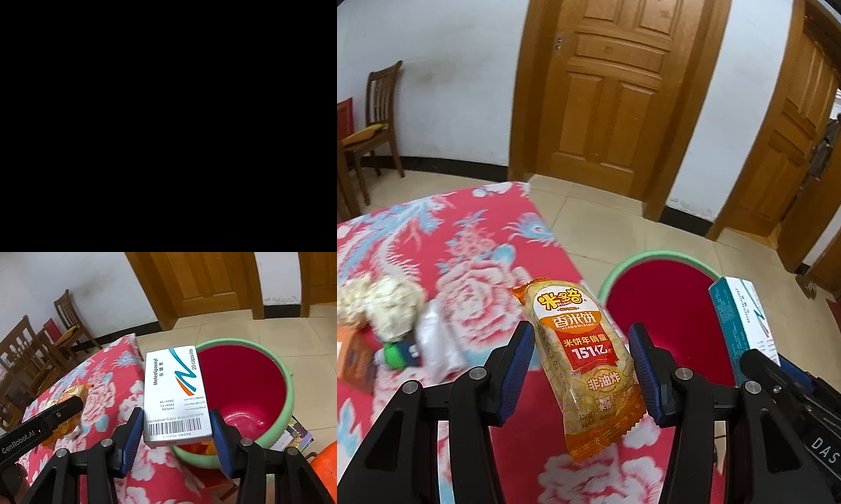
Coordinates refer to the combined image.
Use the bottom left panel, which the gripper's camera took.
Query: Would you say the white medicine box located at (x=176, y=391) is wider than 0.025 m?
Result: yes
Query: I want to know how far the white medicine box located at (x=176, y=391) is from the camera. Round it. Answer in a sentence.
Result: From where the picture was taken, the white medicine box located at (x=176, y=391) is about 13 cm away.
